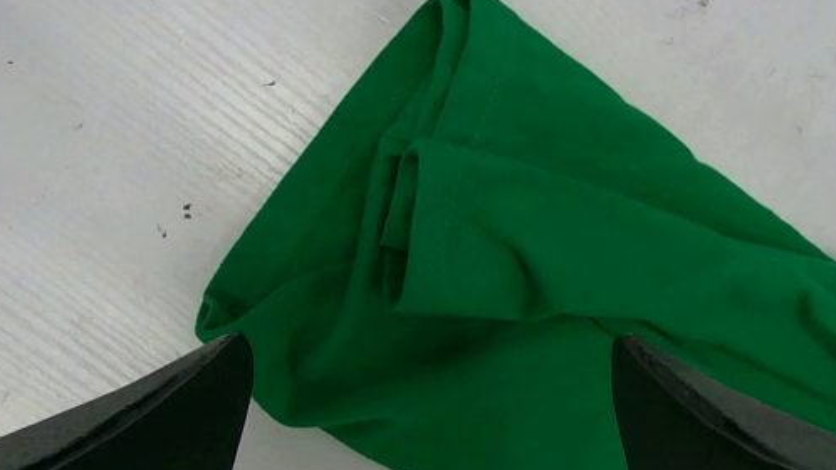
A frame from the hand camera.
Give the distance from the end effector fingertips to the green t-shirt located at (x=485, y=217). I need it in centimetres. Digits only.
9.0
